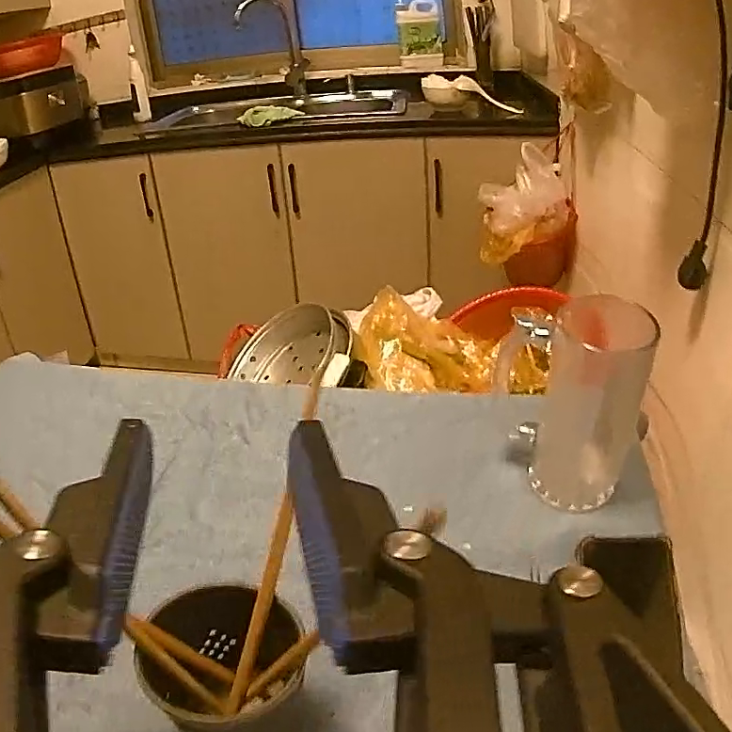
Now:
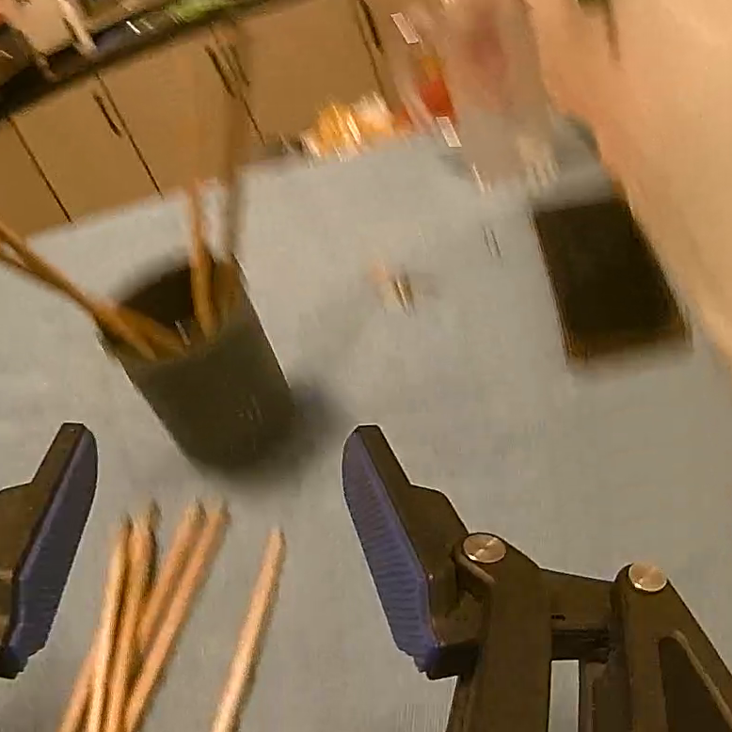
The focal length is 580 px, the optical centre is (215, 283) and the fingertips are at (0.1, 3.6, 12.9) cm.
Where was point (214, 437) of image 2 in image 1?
out of view
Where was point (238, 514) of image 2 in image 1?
out of view
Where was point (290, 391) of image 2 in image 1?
[304, 710]
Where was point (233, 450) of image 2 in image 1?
out of view
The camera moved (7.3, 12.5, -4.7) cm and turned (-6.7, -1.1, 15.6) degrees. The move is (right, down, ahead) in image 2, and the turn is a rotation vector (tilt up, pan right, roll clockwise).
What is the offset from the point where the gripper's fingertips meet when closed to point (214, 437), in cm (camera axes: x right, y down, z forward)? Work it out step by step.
In image 1: out of view, so can't triangulate
Depth ≈ 29.7 cm
Right of the camera ≈ -0.1 cm
Down from the camera ≈ 8.1 cm
From the fingertips = (right, down, depth) - fingertips = (-0.1, 8.1, 29.7) - (0.1, 3.6, 12.9) = (-0.2, 4.5, 16.8) cm
Between the fingers? no
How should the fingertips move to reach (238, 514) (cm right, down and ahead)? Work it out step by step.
In image 1: out of view, so can't triangulate
Depth ≈ 28.9 cm
Right of the camera ≈ 1.2 cm
Down from the camera ≈ 12.1 cm
From the fingertips = (right, down, depth) - fingertips = (1.2, 12.1, 28.9) - (0.1, 3.6, 12.9) = (1.1, 8.5, 16.0) cm
Between the fingers? no
